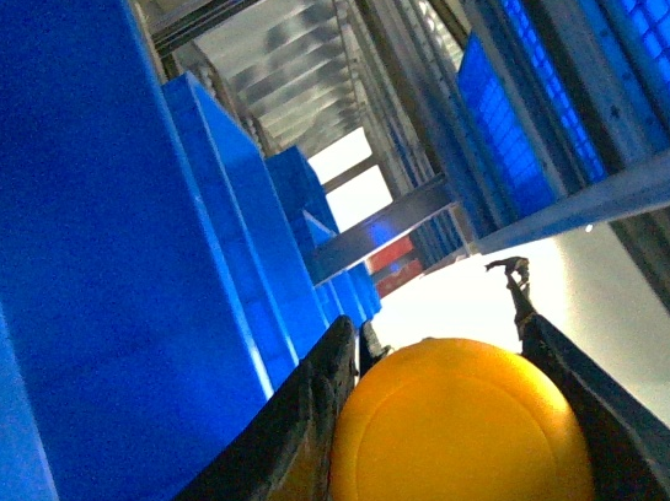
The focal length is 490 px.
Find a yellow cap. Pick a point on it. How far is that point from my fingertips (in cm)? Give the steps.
Where the fingertips would meet: pixel (428, 330), depth ~ 10.2 cm
Yellow cap: pixel (455, 426), depth ~ 7.1 cm
Forward = object depth - fingertip depth = 7.1 - 10.2 = -3.1 cm
Right of the fingertips ~ 0.1 cm
Down from the fingertips ~ 0.8 cm
Distance = sqrt(forward**2 + right**2 + down**2) = sqrt((-3.1)**2 + 0.1**2 + 0.8**2) = 3.2 cm
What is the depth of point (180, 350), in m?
0.344
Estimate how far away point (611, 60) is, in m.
0.312
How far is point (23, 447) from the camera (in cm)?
30.7
